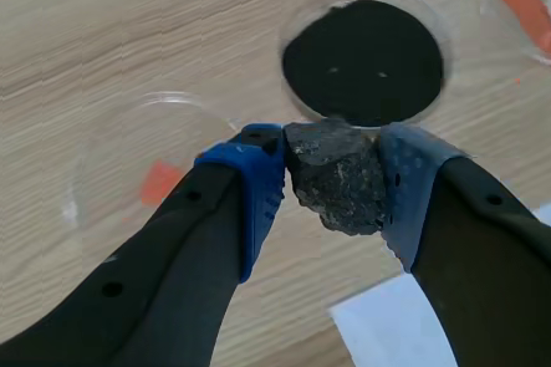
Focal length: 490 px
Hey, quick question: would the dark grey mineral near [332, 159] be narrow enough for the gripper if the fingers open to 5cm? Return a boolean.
True
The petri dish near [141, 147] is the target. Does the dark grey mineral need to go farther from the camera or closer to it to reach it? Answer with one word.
farther
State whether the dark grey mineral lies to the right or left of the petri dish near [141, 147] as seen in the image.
right
